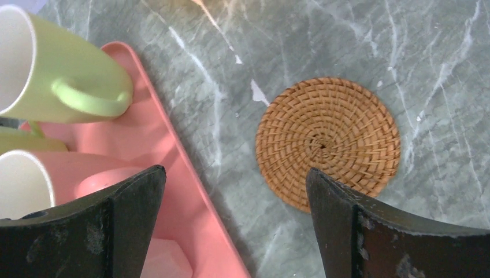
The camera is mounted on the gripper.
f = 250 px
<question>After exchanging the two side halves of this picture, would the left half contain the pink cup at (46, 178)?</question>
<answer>No.</answer>
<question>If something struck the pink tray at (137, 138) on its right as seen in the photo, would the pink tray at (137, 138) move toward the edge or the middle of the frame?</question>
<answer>The edge.</answer>
